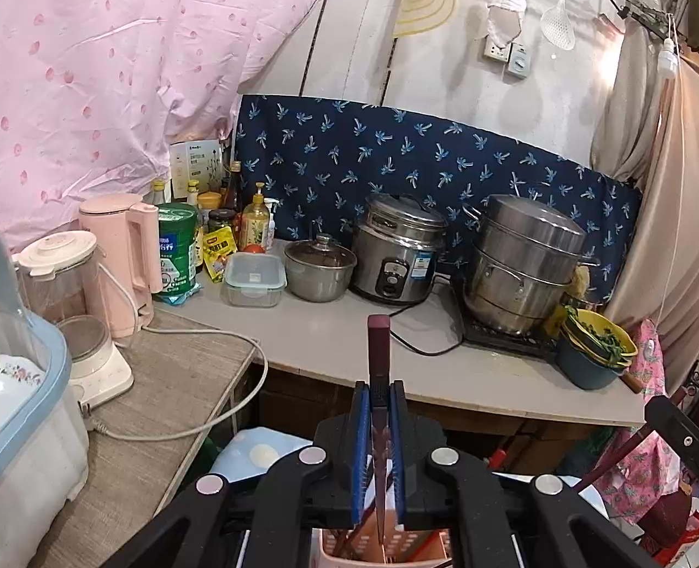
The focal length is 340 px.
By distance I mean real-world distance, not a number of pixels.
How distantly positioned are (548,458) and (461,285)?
2.088 ft

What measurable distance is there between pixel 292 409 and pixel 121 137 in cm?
76.2

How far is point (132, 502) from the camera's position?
0.27 metres

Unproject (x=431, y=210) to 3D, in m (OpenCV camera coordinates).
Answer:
(0.223, -0.205, 0.896)

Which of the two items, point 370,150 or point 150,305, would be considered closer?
point 150,305

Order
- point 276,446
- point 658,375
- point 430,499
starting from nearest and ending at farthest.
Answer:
point 430,499
point 276,446
point 658,375

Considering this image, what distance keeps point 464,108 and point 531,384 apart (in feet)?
2.96

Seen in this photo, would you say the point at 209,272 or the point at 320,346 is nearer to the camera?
the point at 320,346

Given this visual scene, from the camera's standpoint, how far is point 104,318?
45.0 cm

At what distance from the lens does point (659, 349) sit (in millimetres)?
766

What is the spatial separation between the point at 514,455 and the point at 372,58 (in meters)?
1.37

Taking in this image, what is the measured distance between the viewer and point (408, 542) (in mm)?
295

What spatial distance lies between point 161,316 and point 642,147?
151.8cm

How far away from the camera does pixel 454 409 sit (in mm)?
732

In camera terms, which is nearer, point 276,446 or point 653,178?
point 276,446

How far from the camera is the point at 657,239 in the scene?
0.78 meters

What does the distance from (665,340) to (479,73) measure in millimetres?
1275

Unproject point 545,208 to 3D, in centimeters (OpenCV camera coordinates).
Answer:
(47.1, -19.2, 70.5)

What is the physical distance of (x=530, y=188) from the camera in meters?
0.95

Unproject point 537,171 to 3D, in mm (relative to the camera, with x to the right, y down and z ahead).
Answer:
(599, -376, 927)

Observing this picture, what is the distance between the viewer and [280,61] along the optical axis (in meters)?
1.00

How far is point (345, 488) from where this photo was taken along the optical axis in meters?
0.07

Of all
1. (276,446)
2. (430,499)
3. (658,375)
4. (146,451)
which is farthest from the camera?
(658,375)
